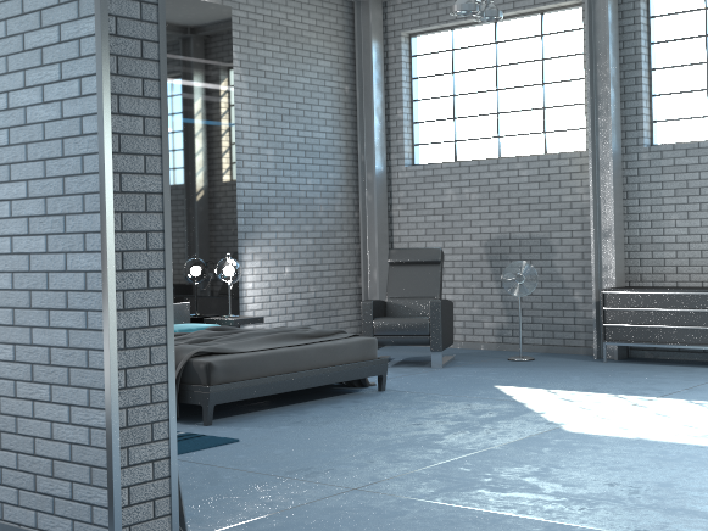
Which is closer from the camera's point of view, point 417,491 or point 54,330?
point 54,330

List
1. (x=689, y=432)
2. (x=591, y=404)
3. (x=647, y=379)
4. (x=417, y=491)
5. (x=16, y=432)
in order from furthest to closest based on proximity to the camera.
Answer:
1. (x=647, y=379)
2. (x=591, y=404)
3. (x=689, y=432)
4. (x=417, y=491)
5. (x=16, y=432)

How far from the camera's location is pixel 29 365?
13.8ft

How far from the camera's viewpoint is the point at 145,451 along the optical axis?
4.02m

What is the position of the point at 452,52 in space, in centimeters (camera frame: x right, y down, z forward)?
(108, -233, 1182)

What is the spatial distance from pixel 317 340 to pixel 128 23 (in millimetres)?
4512

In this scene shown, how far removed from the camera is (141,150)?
4009mm

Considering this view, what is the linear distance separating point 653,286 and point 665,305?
0.52m

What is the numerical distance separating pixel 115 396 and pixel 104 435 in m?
0.15

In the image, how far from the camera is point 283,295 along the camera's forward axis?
11.2 metres

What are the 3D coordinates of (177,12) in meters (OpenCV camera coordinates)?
(-1.63, -2.34, 9.91)

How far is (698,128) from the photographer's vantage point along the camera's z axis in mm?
10162

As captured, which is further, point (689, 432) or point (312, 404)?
point (312, 404)

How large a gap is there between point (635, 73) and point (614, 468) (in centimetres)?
577

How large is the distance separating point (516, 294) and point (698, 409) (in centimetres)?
324

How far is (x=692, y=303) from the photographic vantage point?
31.2ft

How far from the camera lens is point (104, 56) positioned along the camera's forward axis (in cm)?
387

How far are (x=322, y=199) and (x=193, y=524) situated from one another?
24.3 feet

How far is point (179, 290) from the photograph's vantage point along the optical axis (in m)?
9.92

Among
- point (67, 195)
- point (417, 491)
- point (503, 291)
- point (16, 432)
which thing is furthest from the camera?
point (503, 291)

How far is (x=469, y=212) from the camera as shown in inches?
454

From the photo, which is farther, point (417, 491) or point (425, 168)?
point (425, 168)

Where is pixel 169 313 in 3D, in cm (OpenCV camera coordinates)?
(-70, 18, 410)
